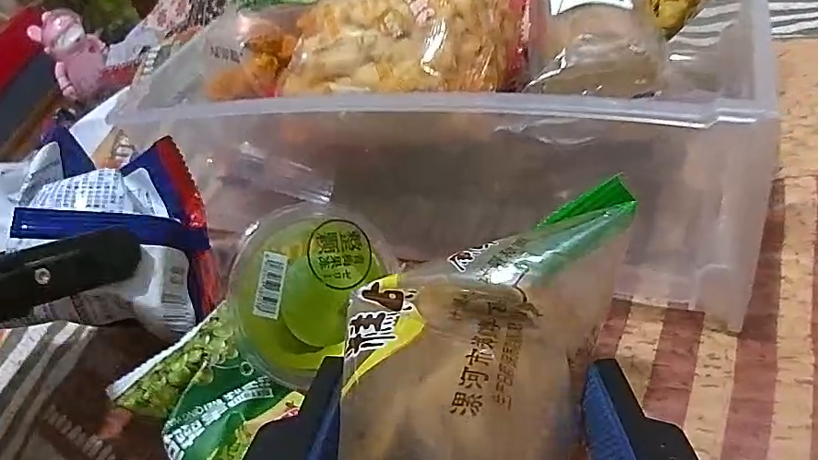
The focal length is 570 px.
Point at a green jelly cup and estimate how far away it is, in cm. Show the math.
Pixel: (299, 288)
Edges: (248, 357), (347, 218)
Size in pixels = √((347 - 248)² + (357 - 218)²) = 171 px
Physical size ≈ 5.4 cm
Distance from the camera = focal length · physical size / size in pixels = 570 · 5.4 / 171 = 18.0 cm
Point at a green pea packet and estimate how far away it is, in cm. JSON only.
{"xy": [207, 391], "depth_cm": 16.1}
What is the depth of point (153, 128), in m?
0.20
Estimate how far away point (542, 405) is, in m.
0.10
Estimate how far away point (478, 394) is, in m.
0.10
